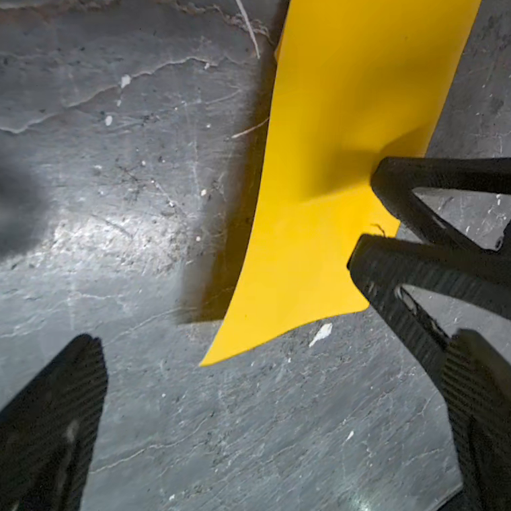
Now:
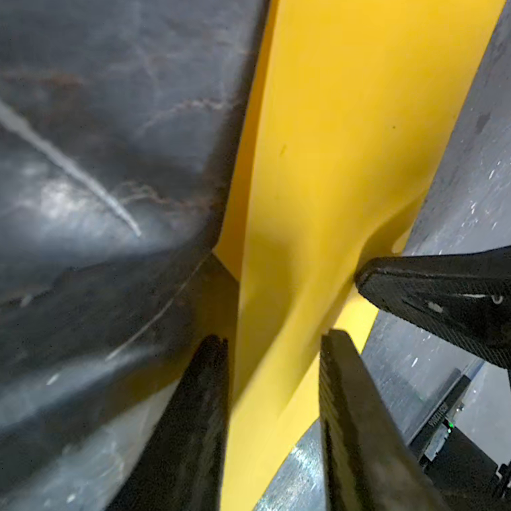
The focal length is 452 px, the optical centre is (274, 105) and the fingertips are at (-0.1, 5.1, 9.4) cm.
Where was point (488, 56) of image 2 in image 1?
[486, 30]
